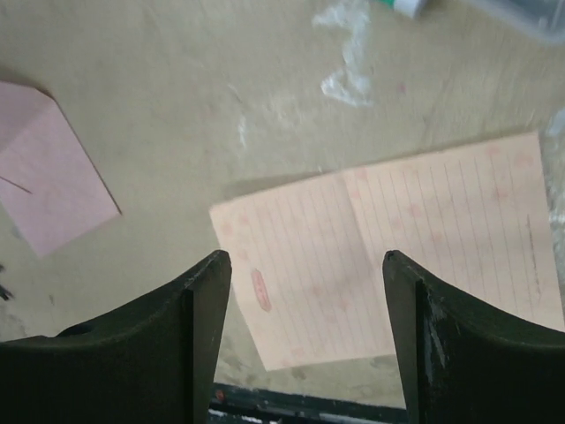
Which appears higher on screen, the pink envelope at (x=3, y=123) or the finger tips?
the pink envelope at (x=3, y=123)

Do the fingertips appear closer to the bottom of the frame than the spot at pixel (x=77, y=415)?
no

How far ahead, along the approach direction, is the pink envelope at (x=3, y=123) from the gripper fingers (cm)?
22.8 centimeters

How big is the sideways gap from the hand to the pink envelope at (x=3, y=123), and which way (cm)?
28.8 centimeters left

